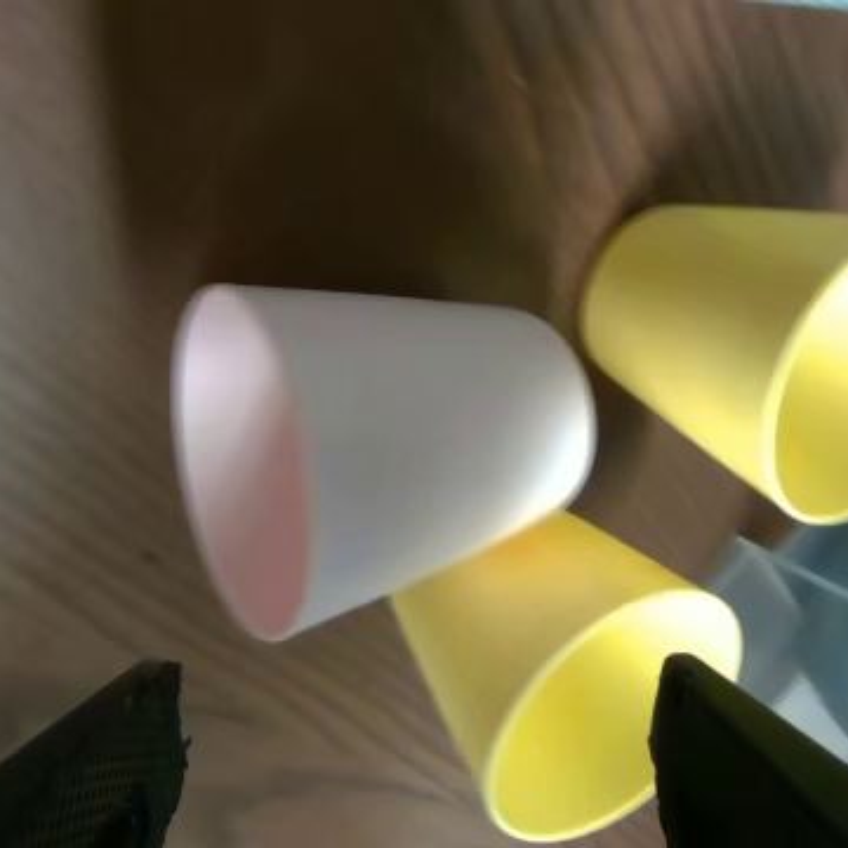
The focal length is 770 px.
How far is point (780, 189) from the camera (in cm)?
25.8
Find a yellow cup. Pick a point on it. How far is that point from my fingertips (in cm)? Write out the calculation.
Where the fingertips would meet: at (393, 695), depth ≈ 9.5 cm
Yellow cup: at (790, 326), depth ≈ 16.3 cm
Ahead = object depth − fingertip depth = 16.3 − 9.5 = 6.8 cm
Right of the fingertips ≈ 8.4 cm
Down from the fingertips ≈ -5.5 cm
Distance = √(ahead² + right² + down²) = √(6.8² + 8.4² + (-5.5)²) = 12.1 cm
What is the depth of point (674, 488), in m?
0.296
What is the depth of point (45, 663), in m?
0.209
